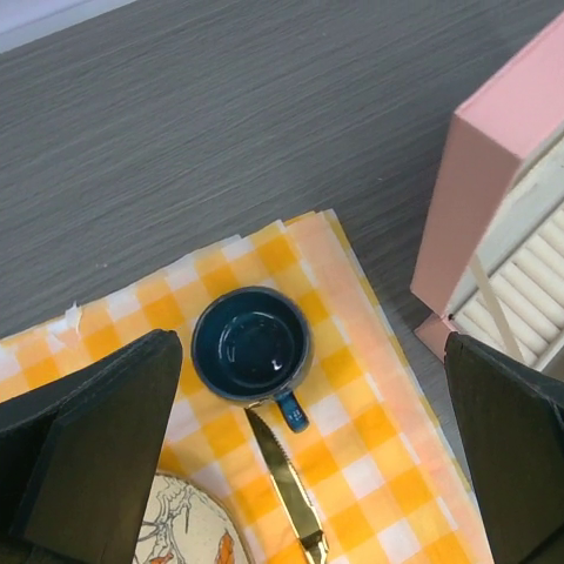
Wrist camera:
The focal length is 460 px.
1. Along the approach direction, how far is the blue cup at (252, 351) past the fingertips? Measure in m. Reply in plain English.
Along where the gripper points, the separation between its tips and the blue cup at (252, 351) is 0.106 m.
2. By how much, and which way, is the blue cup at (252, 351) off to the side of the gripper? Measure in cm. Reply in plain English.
The left/right displacement of the blue cup at (252, 351) relative to the tool tip is 4.9 cm left.
